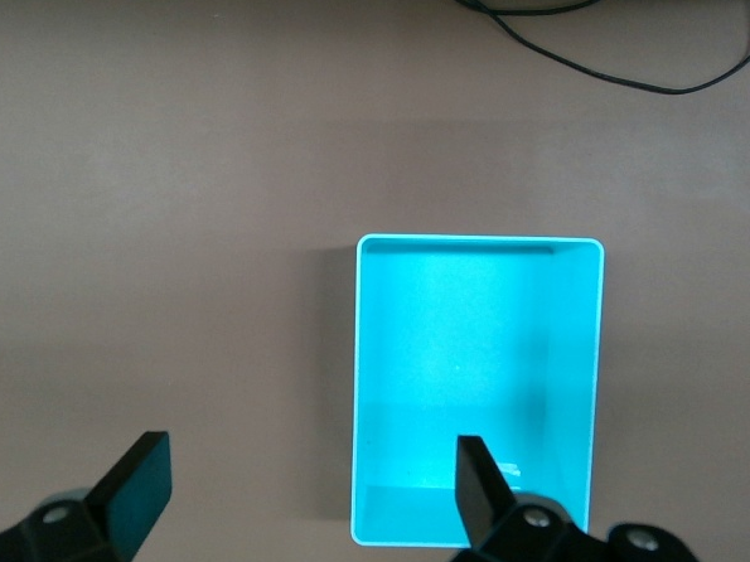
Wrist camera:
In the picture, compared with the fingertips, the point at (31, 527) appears lower.
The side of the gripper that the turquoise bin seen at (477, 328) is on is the right.
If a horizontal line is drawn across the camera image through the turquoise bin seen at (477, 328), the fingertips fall below it.
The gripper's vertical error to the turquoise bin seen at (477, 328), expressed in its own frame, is 6.2 cm down.
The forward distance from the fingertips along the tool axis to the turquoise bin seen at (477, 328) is 41.1 cm.
